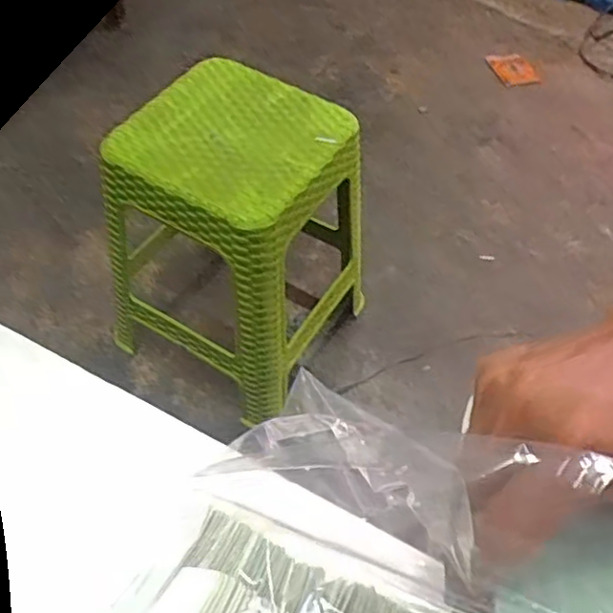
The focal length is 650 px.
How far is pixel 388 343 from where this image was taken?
1258mm

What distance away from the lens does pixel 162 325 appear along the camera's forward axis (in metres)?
1.094

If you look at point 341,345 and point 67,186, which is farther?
point 67,186

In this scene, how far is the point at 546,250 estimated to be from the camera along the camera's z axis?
139.2cm

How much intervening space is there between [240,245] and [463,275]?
0.637 m

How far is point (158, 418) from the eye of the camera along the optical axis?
1.460 ft

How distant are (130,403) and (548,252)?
1146 millimetres

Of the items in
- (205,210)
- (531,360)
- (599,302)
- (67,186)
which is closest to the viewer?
(531,360)

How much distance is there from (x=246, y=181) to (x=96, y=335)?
0.522 metres

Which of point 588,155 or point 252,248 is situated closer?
point 252,248

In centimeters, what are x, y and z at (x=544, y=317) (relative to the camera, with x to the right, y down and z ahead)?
(49.3, 2.3, 135.1)

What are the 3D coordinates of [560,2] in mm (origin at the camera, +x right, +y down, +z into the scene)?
(774, -929, 1997)

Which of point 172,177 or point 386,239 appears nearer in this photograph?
point 172,177

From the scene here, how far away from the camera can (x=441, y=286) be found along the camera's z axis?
1.334 metres

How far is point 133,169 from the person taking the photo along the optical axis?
90.1cm

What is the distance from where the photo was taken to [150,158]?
0.907m

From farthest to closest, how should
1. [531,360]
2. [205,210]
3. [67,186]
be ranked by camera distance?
[67,186] > [205,210] > [531,360]

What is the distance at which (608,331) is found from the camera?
0.255 meters

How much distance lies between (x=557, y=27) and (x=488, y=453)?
2.021 metres

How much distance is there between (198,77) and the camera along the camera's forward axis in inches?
40.22

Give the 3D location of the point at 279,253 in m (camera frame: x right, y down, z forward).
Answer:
(-0.037, -0.073, 0.895)

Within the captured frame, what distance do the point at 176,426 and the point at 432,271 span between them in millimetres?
985

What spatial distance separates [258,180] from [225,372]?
361 millimetres
